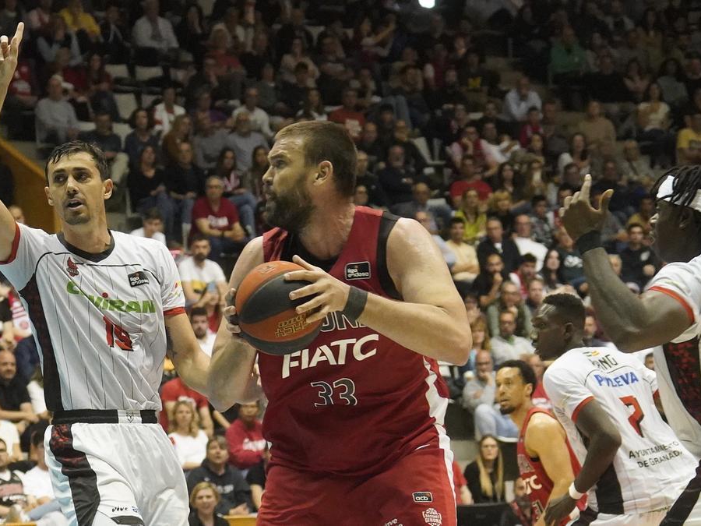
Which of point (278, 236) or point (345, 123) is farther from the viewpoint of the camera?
point (345, 123)

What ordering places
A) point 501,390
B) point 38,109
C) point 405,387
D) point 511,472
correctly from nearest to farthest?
point 405,387 → point 501,390 → point 511,472 → point 38,109

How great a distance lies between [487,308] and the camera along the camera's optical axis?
1567cm

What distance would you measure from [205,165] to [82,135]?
1.74 meters

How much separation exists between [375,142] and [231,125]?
7.98 ft

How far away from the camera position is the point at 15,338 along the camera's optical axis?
43.5ft

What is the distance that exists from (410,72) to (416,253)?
1577 cm

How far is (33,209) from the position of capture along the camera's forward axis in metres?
16.6

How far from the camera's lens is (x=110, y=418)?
558cm

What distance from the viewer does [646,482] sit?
7.06 m

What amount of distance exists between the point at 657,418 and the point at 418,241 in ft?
9.73

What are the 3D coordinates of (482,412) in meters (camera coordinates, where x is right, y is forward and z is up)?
(1.53, 13.93, -1.74)

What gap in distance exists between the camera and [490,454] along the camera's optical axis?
13158mm

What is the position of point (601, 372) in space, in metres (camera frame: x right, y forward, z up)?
(1.50, 7.15, -0.65)

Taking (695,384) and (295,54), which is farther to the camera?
(295,54)

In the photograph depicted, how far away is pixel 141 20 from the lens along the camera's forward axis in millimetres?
18605

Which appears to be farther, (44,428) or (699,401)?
(44,428)

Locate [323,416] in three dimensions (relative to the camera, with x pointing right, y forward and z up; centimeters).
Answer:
(-11, 500, -64)

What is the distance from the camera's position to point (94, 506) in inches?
207

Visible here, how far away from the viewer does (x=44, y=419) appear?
1204 cm

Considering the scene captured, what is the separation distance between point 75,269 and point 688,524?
9.90 feet

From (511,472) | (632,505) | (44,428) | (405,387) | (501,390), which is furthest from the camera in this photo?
(511,472)

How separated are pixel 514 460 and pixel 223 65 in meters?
8.23
